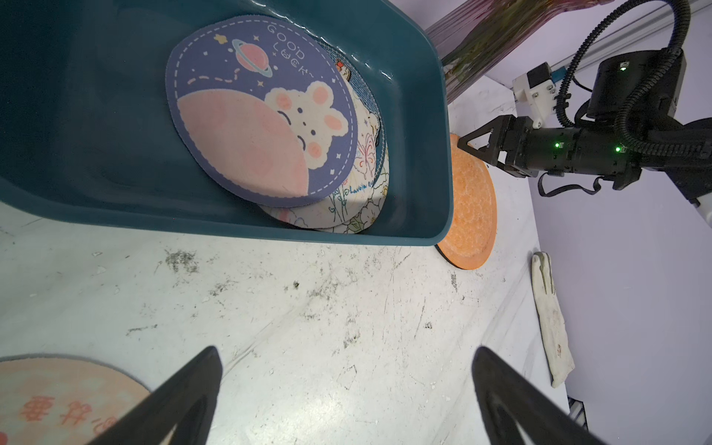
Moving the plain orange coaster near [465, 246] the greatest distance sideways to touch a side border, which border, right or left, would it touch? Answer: left
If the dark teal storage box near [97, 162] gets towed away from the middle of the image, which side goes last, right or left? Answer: right
